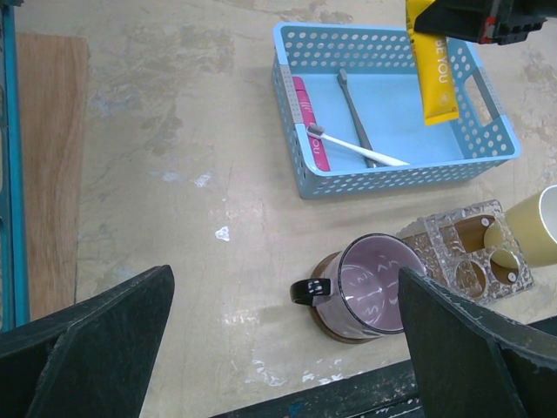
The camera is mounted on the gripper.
The depth of the point at 488,57 is 65.0 cm.
The distance of the point at 488,57 from the point at 509,310 is about 45.2 cm.
Depth comparison of the point at 455,53 and the point at 58,219: the farther is the point at 455,53.
Measured in 3D, the distance from the point at 58,219 to the point at 489,266 is 43.5 cm.
Comparing the point at 509,310 with the point at 131,246, the object at greater depth is the point at 509,310.
In camera coordinates, the point at 489,266 has a depth of 36.0 cm.
The estimated depth of the point at 148,251 from the camera is 40.7 cm.
